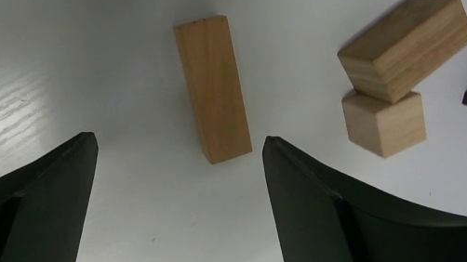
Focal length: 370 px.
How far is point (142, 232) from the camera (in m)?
0.207
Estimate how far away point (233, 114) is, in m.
0.188
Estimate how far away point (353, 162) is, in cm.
23.0
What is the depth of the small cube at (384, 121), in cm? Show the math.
True span ~ 3.1 cm
Edge pixels: (384, 101), (384, 157)
Span in pixels = 157 - 101 = 56 px
Depth = focal length * true span / span in pixels = 370 * 3.1 / 56 = 20.5 cm
